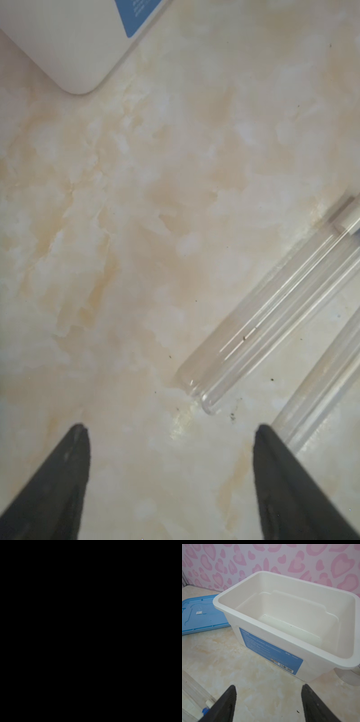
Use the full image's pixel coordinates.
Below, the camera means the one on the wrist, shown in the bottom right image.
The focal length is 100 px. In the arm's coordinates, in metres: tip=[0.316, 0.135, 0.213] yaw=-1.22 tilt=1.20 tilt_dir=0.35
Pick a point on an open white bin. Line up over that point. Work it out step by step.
Open white bin: pixel (288, 624)
Spot straight below the gripper: (268, 714)
Error right in the picture: about 0.092 m
Error up in the picture: about 0.290 m
Picture right, in the arm's axes = (cos(yaw), sin(yaw)) = (cos(-1.22), sin(-1.22)) = (0.344, -0.939)
Picture up, in the arm's axes = (-sin(yaw), cos(yaw)) = (0.939, 0.344)
Move = error right * picture right + error up * picture up = 0.092 * (0.344, -0.939) + 0.290 * (0.939, 0.344) = (0.304, 0.013) m
New position = tip + move = (0.316, 0.135) + (0.304, 0.013) = (0.620, 0.148) m
Distance to move = sqrt(0.304^2 + 0.013^2) = 0.304 m
Lined up to begin with (within 0.02 m)? 0.304 >= 0.02, so no
